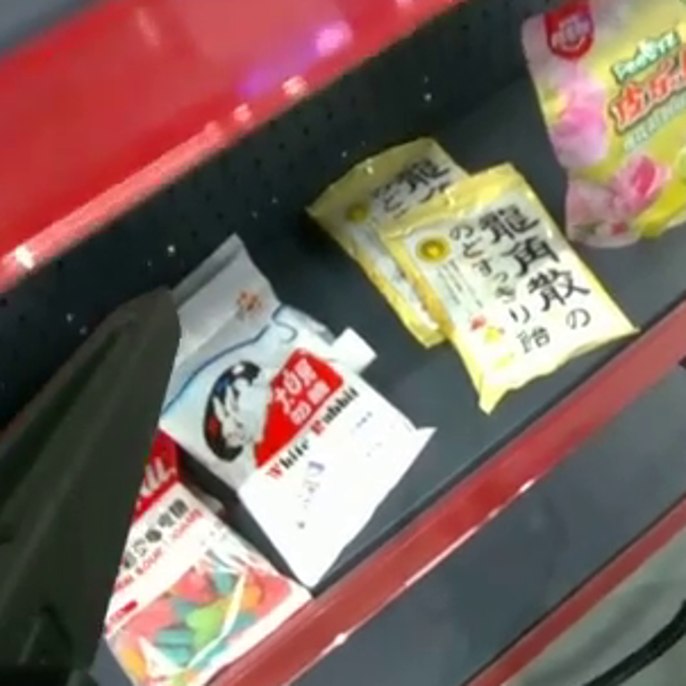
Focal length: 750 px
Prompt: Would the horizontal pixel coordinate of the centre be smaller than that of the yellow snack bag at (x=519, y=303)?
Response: yes

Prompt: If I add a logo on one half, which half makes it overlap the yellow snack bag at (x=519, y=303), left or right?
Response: right

